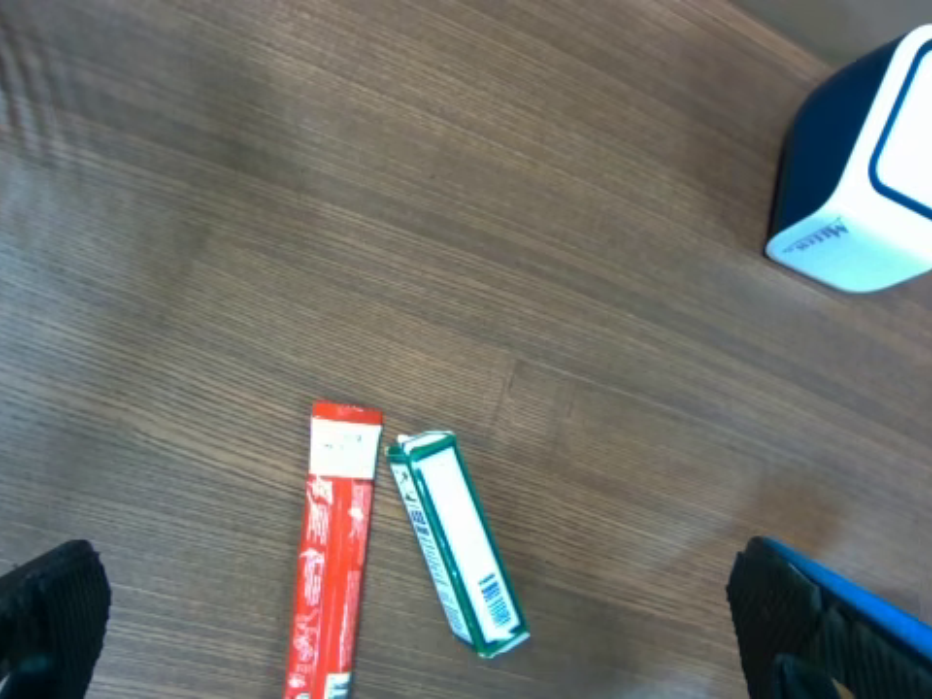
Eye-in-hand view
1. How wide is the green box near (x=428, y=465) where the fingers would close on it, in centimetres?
around 3 centimetres
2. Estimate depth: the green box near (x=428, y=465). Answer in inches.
around 11 inches
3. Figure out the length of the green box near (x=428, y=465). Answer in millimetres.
around 99 millimetres
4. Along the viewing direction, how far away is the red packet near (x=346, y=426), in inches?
around 11 inches
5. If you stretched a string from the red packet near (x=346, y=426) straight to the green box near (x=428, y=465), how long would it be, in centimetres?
around 4 centimetres
